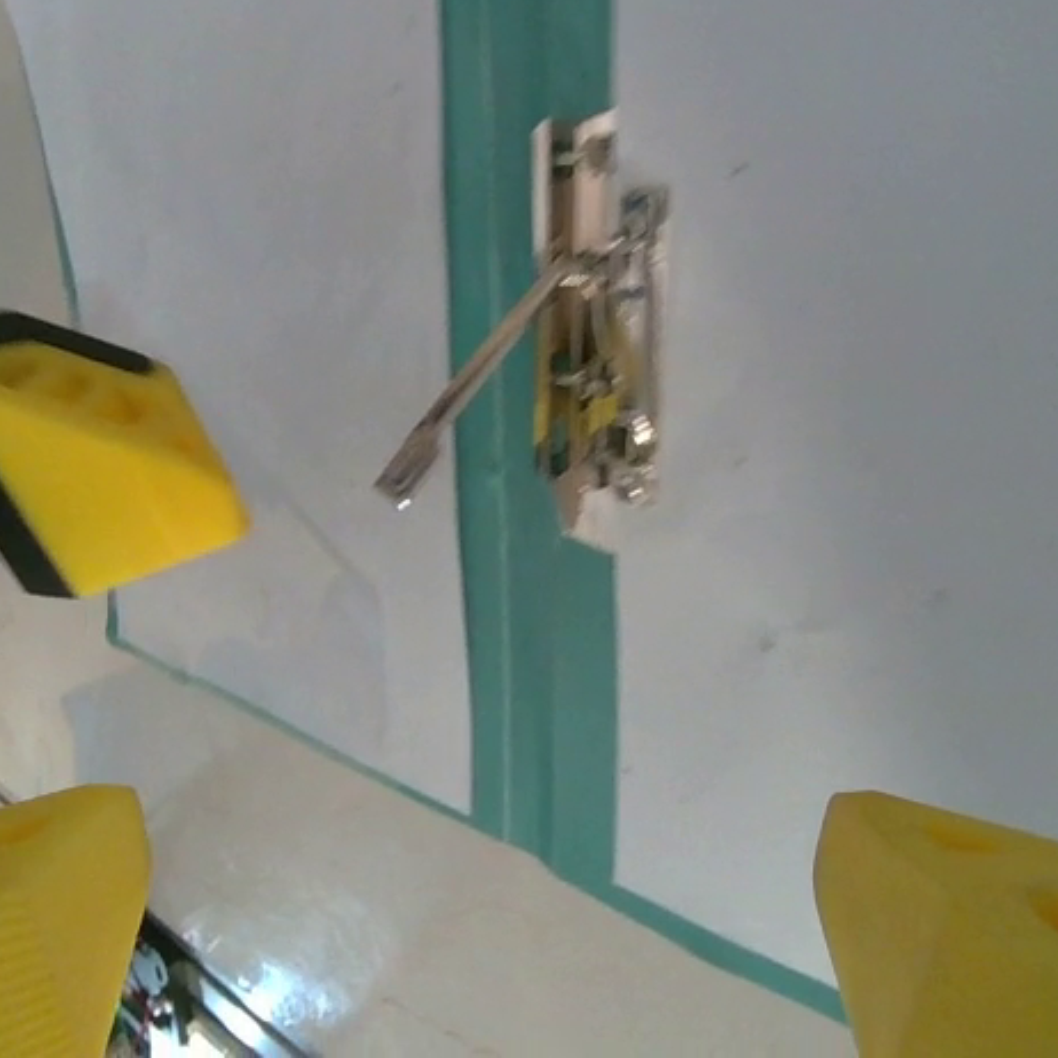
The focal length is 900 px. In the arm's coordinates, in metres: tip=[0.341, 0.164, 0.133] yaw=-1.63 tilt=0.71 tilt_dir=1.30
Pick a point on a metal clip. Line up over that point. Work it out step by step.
Metal clip: pixel (594, 301)
Where the gripper would land: (860, 537)
Gap right in the picture ≈ -0.063 m
Gap up in the picture ≈ 0.042 m
Picture right, in the arm's axes = (cos(yaw), sin(yaw)) = (cos(-1.63), sin(-1.63)) = (-0.059, -0.998)
Picture up, in the arm's axes = (-sin(yaw), cos(yaw)) = (0.998, -0.059)
Move = gap right × picture right + gap up × picture up = -0.063 × (-0.059, -0.998) + 0.042 × (0.998, -0.059) = (0.046, 0.060) m
Target = tip + move = (0.341, 0.164) + (0.046, 0.060) = (0.387, 0.224) m
Length of the move = √(0.046² + 0.060²) = 0.076 m
Lined up before the move (within 0.02 m)? 0.076 ≥ 0.02, so no
